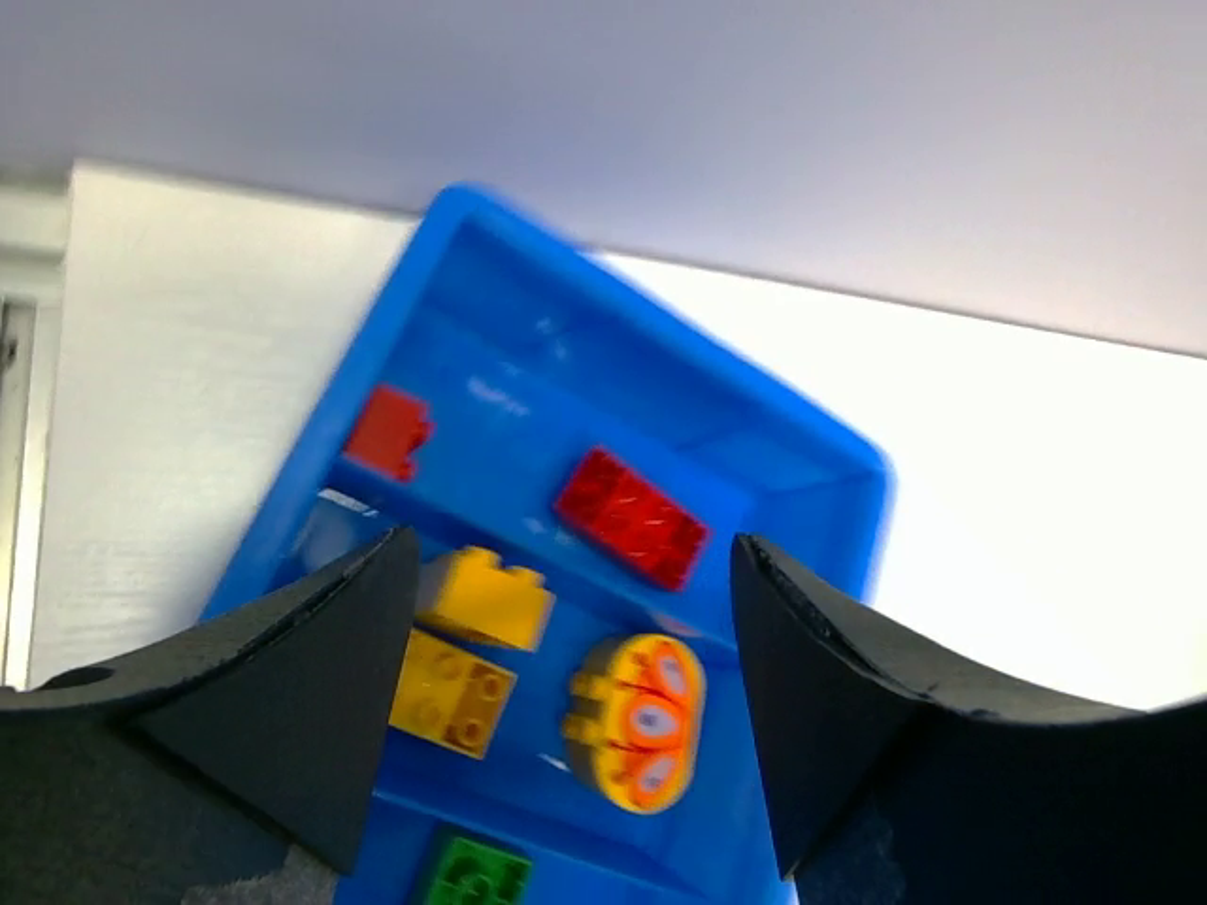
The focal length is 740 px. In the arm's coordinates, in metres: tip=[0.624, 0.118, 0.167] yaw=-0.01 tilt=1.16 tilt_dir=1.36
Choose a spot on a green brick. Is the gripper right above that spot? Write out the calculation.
Green brick: at (474, 877)
Where the gripper would land: (465, 573)
Offset right in the image ≈ 0.020 m
Offset up in the image ≈ -0.098 m
Image right, in the arm's axes = (cos(yaw), sin(yaw)) = (cos(-0.01), sin(-0.01)) = (1.000, -0.010)
Image up, in the arm's axes = (-sin(yaw), cos(yaw)) = (0.010, 1.000)
Move = offset right × image right + offset up × image up = 0.020 × (1.000, -0.010) + (-0.098) × (0.010, 1.000) = (0.019, -0.098) m
Goal = tip + move = (0.624, 0.118) + (0.019, -0.098) = (0.643, 0.020) m
Distance to move = √(0.019² + (-0.098)²) = 0.100 m
Lined up (within 0.02 m)? 0.100 ≥ 0.02, so no
